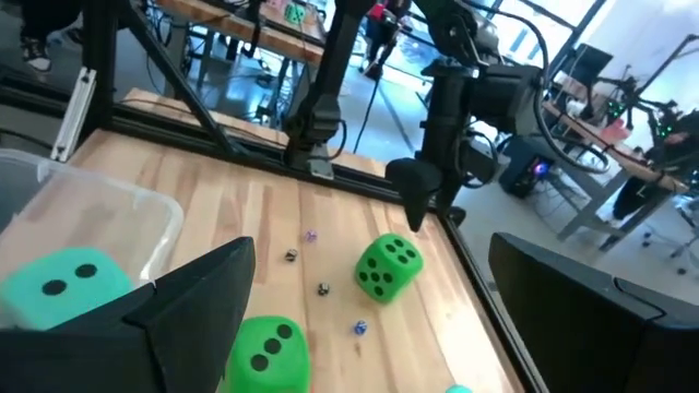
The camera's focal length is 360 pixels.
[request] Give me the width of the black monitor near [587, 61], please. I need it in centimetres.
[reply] 32.5 cm.
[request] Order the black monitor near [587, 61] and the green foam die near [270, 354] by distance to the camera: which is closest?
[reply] The green foam die.
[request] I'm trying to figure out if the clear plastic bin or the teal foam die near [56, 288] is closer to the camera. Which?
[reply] The teal foam die.
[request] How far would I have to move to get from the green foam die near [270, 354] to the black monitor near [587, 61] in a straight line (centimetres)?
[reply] 458.2 cm.
